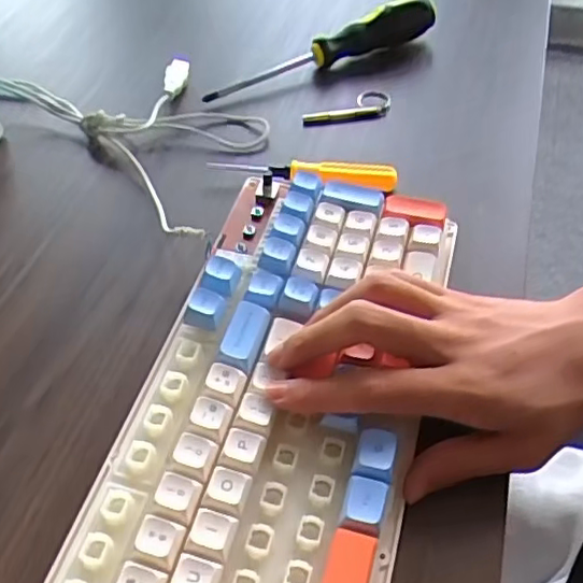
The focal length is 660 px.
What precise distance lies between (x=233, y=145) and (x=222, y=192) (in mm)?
38

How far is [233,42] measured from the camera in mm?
620

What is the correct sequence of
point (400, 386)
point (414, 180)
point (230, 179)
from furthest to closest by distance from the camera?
point (414, 180), point (230, 179), point (400, 386)

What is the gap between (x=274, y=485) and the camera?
11.28 inches

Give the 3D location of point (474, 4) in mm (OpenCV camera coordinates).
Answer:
(167, -261, 606)

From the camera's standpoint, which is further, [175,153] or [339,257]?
[175,153]

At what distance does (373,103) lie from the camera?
0.505 meters

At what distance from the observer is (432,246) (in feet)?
1.207

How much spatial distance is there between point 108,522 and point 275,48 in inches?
20.45

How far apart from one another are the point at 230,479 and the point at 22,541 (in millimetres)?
103

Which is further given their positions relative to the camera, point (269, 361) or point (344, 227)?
point (344, 227)

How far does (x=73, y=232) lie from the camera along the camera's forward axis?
1.452ft

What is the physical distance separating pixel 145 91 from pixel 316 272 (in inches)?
17.50

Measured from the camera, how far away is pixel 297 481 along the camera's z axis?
28.8 centimetres

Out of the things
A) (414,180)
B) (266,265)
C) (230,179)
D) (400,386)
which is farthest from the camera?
(414,180)

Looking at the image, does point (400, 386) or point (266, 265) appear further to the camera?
point (266, 265)

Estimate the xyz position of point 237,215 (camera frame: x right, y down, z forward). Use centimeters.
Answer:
(-3.3, -4.6, 40.1)

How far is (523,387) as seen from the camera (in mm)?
290

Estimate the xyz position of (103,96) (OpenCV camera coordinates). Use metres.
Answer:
(-0.204, -0.213, 0.726)

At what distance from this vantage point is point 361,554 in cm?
26.3

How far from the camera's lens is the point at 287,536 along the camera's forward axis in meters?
0.276

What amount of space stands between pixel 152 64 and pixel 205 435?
45.9cm

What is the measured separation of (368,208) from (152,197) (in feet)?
0.456
